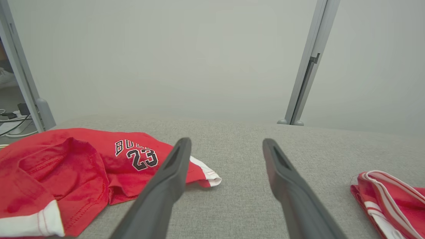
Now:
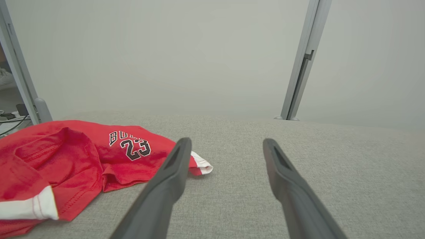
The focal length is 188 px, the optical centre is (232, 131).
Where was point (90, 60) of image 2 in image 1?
[92, 61]
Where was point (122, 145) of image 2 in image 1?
[128, 156]
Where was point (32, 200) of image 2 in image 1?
[37, 216]
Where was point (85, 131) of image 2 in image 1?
[90, 141]
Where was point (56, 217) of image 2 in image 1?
[62, 233]
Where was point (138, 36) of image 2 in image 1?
[141, 37]
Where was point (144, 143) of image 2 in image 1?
[151, 153]
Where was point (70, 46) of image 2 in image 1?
[72, 46]
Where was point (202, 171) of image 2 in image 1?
[211, 184]
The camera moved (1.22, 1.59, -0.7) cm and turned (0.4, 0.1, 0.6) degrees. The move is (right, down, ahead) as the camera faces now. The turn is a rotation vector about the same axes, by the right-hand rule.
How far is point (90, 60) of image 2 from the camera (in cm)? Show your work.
Match in image 1: (92, 61)
Lens distortion: too large to triangulate
Depth: about 65.3 cm
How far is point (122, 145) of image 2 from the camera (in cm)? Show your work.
Match in image 1: (128, 156)
Lens distortion: small
With the camera's turn undone = (128, 156) rotated by (-0.4, -0.1, -0.6) degrees = (128, 158)
Parallax in y = 158 - 145 = 13 px
Pixels from centre = 158 - 131 = 27 px
Depth = (focal length * move down - pixels from centre * move ahead) / parallax = (188 * 1.59 - 27 * (-0.7)) / 13 = (298.92 - (-18.9)) / 13 = 317.82 / 13 = 24.4 cm
